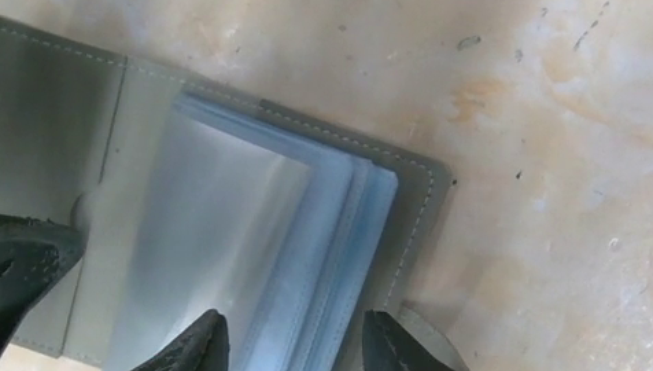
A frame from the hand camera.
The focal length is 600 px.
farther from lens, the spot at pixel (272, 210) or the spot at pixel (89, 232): the spot at pixel (89, 232)
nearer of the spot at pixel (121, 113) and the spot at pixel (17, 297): the spot at pixel (17, 297)
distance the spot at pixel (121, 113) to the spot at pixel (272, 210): 64 mm
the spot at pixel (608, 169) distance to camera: 151 mm
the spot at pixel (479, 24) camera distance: 159 mm
